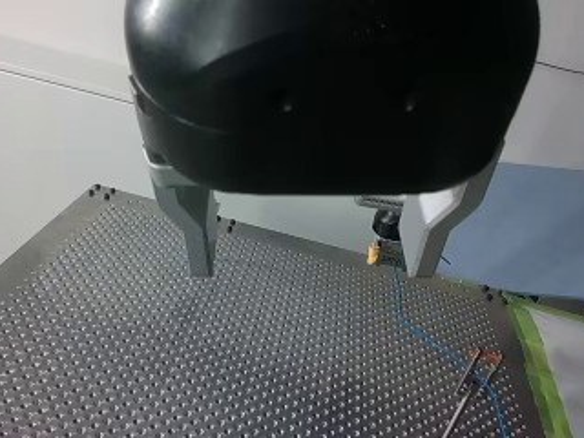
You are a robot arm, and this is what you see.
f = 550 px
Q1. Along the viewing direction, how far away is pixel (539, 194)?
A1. 134.7 cm

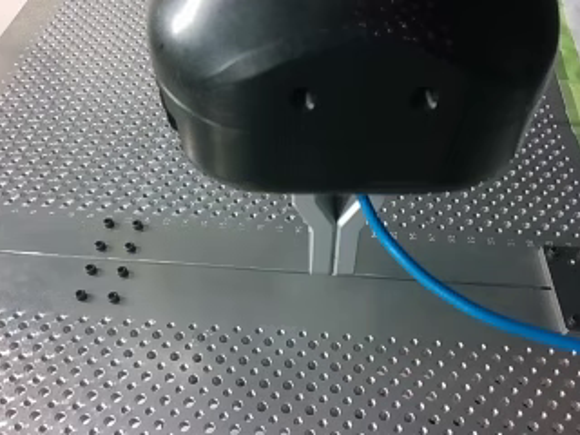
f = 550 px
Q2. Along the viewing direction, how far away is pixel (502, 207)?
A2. 60.3 cm

